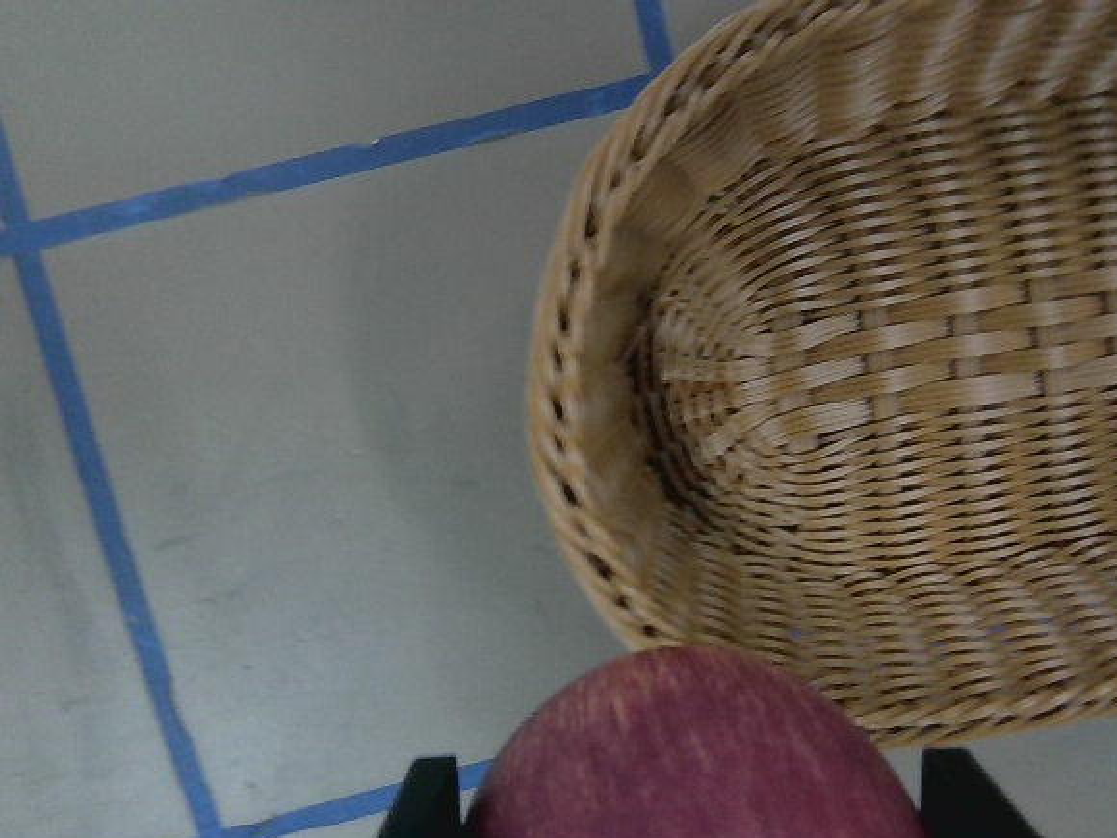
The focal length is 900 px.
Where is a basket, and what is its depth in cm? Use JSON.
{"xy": [883, 345], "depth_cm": 32.7}
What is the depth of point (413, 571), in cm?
33.9
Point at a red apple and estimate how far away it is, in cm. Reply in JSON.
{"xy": [686, 788], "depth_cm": 13.9}
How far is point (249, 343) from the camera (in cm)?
32.3
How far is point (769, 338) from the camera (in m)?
0.326
